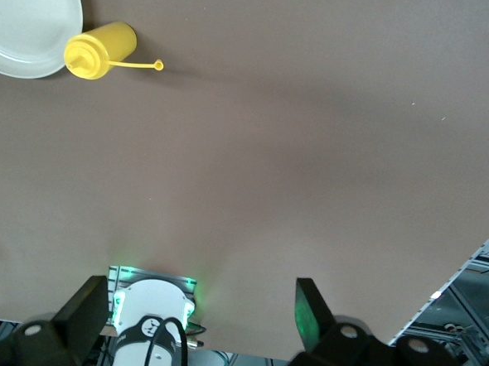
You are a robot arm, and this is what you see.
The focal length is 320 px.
The estimated depth of the yellow squeeze bottle seen at 97,50 from the camera is 0.336 m.
The gripper is lined up with the yellow squeeze bottle seen at 97,50 once it moves 0.123 m left and 0.163 m up.
